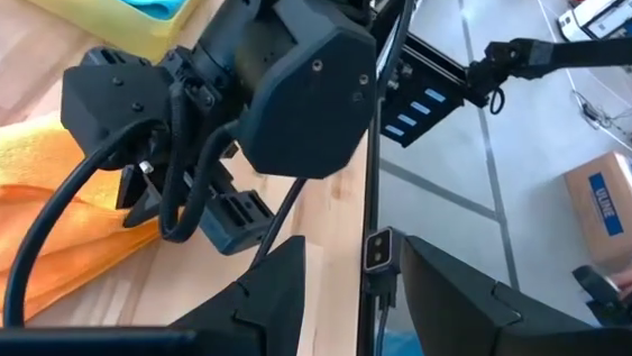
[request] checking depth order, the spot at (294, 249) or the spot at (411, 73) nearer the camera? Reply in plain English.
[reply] Going with the spot at (294, 249).
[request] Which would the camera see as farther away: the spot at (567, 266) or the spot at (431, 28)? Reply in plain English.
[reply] The spot at (431, 28) is further away.
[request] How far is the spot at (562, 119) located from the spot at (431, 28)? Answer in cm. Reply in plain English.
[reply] The distance is about 155.2 cm.
